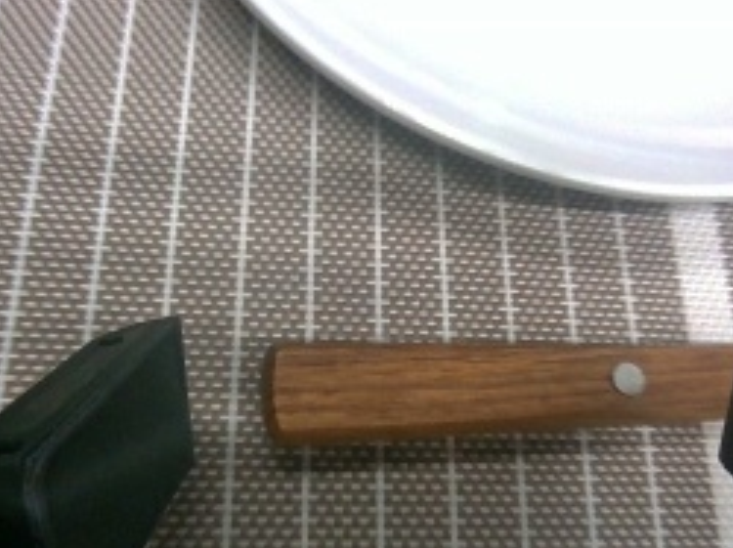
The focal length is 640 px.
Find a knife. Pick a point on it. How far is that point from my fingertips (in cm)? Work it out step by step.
Where the fingertips would meet: pixel (453, 373), depth ≈ 11.4 cm
Knife: pixel (496, 388), depth ≈ 10.5 cm
Ahead = object depth - fingertip depth = 10.5 - 11.4 = -0.9 cm
Right of the fingertips ≈ 0.7 cm
Down from the fingertips ≈ 0.2 cm
Straight-line distance = sqrt(ahead^2 + right^2 + down^2) = sqrt((-0.9)^2 + 0.7^2 + 0.2^2) = 1.2 cm
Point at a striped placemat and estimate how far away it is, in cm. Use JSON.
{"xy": [365, 200], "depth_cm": 12.6}
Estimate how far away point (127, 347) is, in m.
0.080
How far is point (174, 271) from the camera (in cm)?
11.6
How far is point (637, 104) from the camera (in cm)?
13.9
